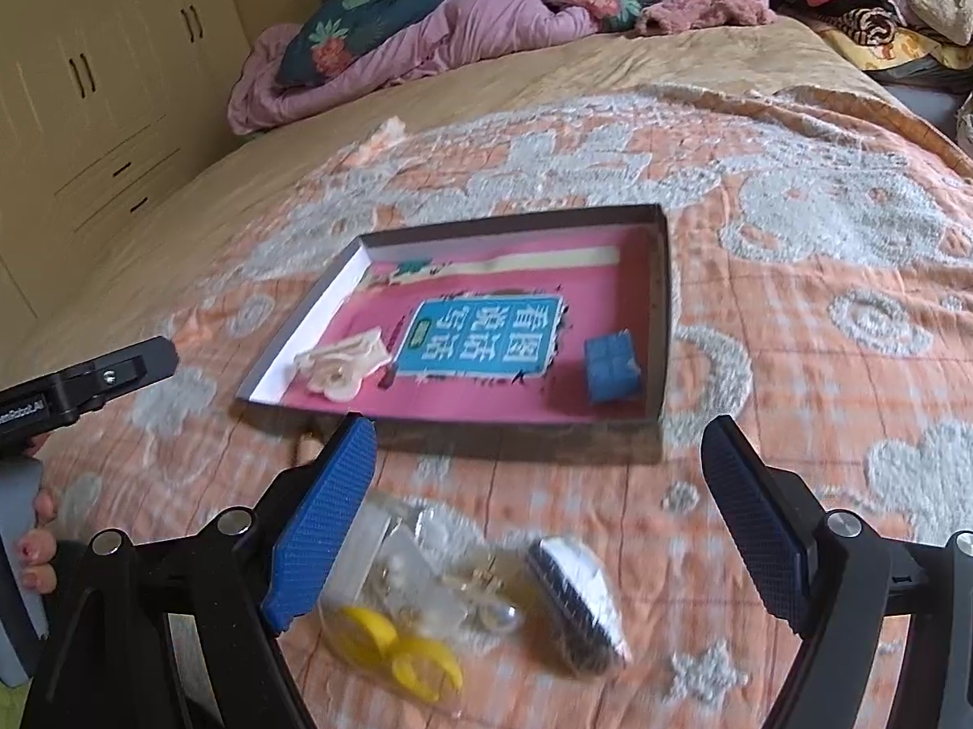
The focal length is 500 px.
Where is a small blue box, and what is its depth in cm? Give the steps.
Pixel: (612, 369)
Edge pixels: (585, 372), (637, 362)
Span in the image = √((637 - 585)² + (372 - 362)²) = 53 px
Physical span ≈ 3.0 cm
Distance from the camera = focal length × physical span / span in the image = 500 × 3.0 / 53 = 28.3 cm
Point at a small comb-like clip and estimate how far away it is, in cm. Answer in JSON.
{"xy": [576, 602], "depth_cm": 18.2}
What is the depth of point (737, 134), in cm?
58.7
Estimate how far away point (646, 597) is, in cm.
19.7
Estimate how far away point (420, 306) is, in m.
0.41
